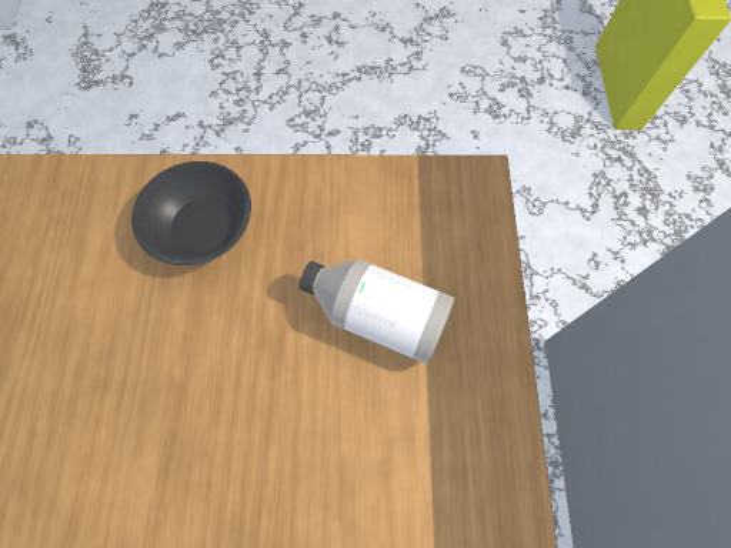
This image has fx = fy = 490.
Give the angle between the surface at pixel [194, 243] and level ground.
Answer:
1°
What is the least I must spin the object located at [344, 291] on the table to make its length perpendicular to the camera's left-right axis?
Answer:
66°
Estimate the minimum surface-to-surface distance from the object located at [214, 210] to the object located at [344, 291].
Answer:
0.076 meters
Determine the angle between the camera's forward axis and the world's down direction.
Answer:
22°
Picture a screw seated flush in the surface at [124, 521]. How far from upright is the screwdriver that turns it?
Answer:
0°
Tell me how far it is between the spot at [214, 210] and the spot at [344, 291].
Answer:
0.194 meters
